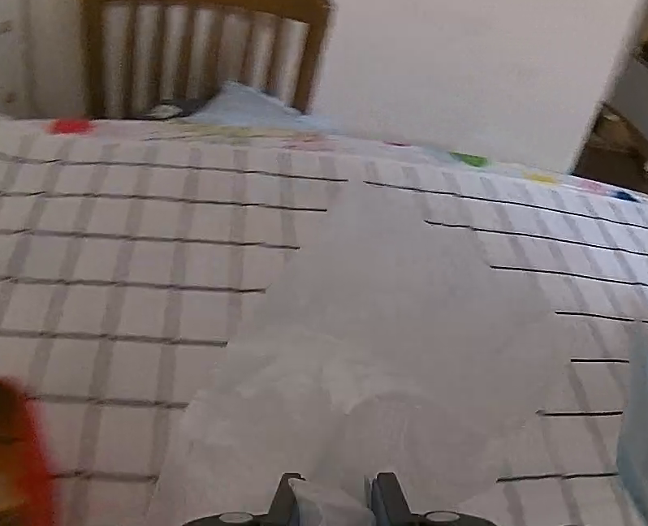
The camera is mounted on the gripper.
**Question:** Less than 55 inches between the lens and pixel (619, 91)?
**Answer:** no

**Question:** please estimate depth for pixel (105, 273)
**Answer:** 15 inches from the camera.

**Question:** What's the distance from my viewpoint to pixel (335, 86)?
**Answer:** Roughly 50 inches.

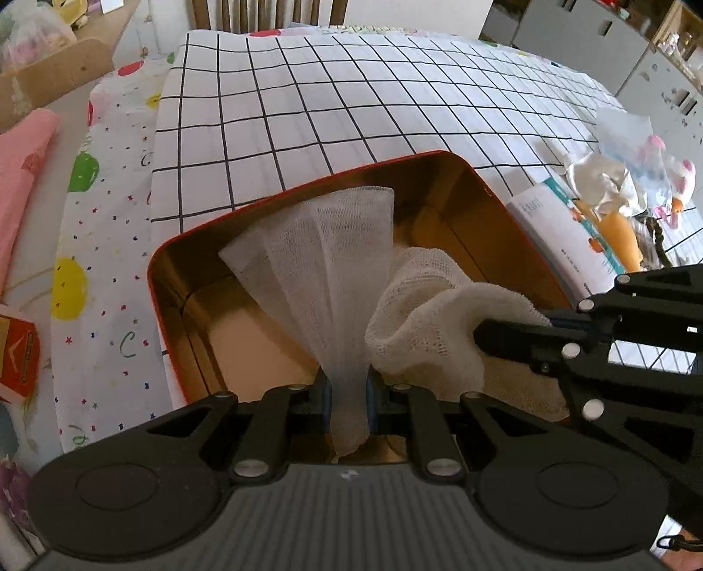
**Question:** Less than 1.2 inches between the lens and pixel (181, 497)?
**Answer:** no

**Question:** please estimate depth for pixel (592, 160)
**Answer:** 10 inches from the camera.

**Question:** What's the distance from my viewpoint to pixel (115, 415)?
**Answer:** Roughly 6 inches.

